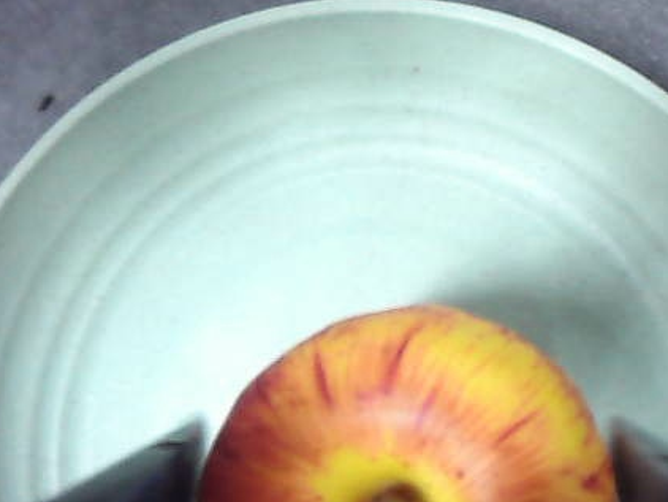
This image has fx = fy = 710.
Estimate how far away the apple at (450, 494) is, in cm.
10.3
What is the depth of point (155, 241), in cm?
17.4
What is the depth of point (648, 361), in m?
0.17
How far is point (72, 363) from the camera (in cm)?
17.4
